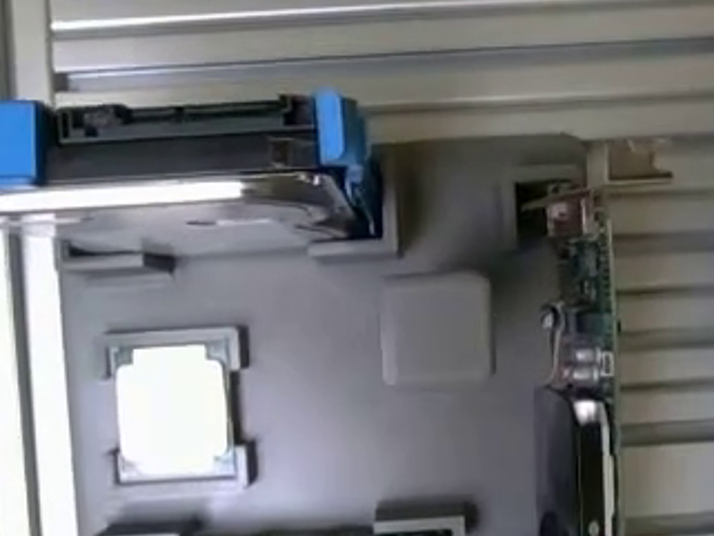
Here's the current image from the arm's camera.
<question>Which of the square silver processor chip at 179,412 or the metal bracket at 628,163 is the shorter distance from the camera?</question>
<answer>The metal bracket</answer>
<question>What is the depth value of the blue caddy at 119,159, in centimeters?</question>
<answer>About 21.4 centimeters</answer>
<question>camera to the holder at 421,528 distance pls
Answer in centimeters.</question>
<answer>About 32.7 centimeters</answer>
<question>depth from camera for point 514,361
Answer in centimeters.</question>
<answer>About 34.7 centimeters</answer>
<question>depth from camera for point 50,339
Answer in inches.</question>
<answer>About 14.5 inches</answer>
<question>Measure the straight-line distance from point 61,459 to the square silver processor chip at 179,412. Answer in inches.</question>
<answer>About 2.4 inches</answer>
